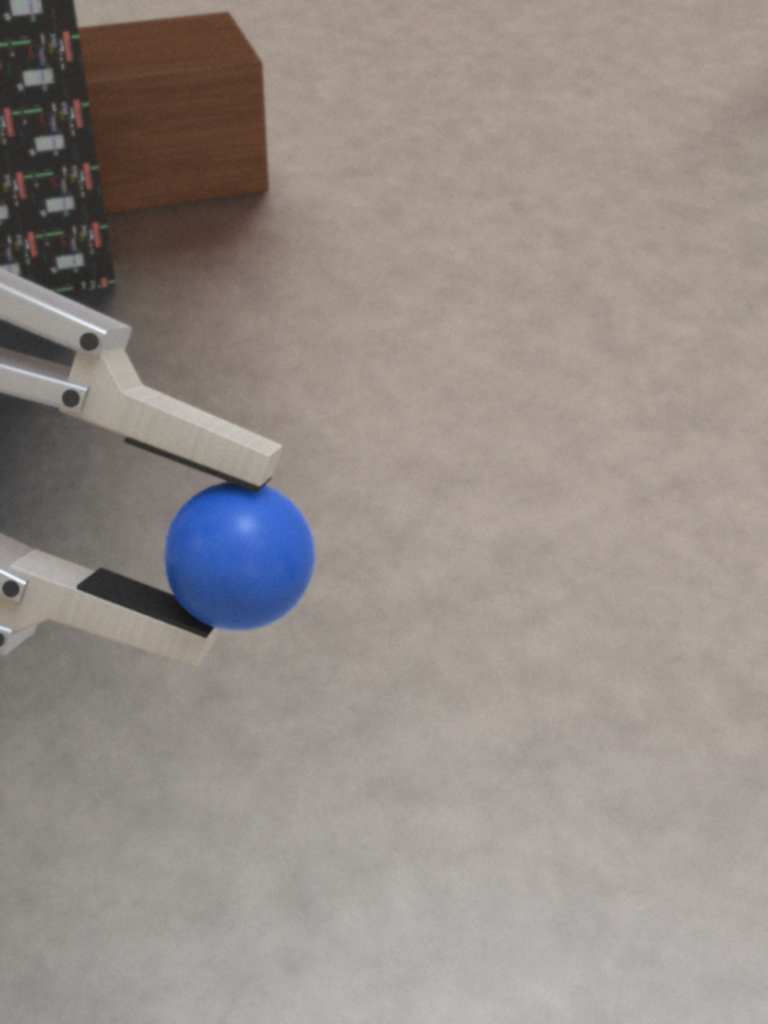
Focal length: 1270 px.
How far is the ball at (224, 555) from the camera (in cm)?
32.8
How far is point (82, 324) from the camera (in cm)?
31.4
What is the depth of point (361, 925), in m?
1.204
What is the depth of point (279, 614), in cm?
32.8
